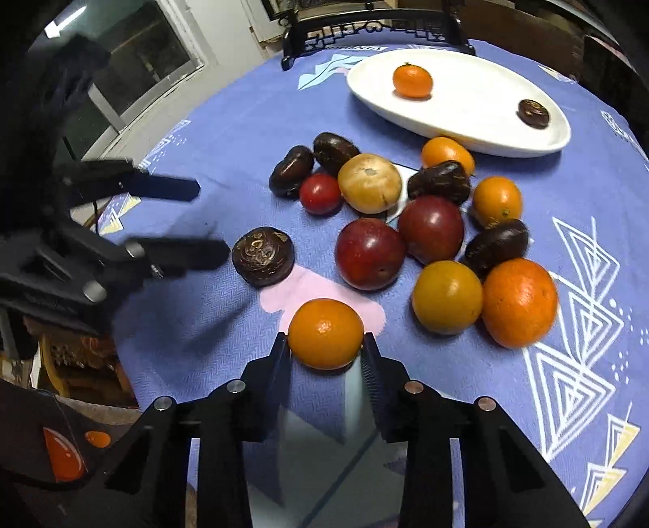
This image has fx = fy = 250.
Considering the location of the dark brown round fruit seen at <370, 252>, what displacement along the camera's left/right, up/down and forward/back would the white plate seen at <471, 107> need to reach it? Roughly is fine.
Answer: 136 mm to the left, 170 mm down, 68 mm back.
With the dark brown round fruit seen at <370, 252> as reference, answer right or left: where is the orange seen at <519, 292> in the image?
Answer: Right.
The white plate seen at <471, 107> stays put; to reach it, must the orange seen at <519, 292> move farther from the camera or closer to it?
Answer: Farther.
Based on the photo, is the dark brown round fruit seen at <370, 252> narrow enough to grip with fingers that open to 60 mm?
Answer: Yes.
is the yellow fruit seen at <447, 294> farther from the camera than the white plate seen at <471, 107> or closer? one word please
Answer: Closer.
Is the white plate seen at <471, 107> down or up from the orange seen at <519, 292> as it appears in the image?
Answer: Up.
